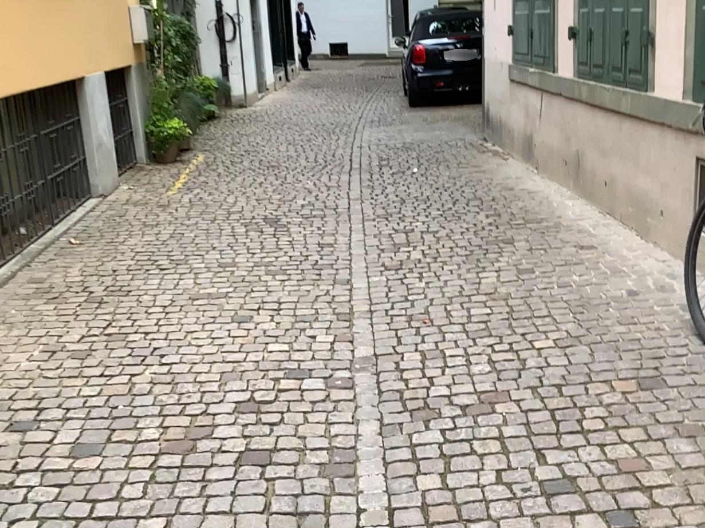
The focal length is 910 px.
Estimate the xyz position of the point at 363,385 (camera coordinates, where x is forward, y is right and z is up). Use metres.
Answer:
(3.72, 0.05, -0.50)

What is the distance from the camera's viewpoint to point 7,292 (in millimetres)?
5037

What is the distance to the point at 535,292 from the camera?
4761mm

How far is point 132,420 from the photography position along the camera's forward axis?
3.47m

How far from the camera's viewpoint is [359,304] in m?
4.73

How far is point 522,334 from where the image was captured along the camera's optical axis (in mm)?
4163

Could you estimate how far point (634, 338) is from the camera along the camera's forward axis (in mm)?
4014

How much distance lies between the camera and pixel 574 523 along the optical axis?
8.64 ft

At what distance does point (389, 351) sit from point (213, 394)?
0.83 m

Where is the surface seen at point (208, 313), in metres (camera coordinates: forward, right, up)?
(4.67, -0.73, -0.25)

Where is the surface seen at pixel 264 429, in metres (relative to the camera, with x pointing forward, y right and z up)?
(3.37, -0.32, -0.61)

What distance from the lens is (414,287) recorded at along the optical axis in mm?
4953

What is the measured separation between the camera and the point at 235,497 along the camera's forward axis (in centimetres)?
289
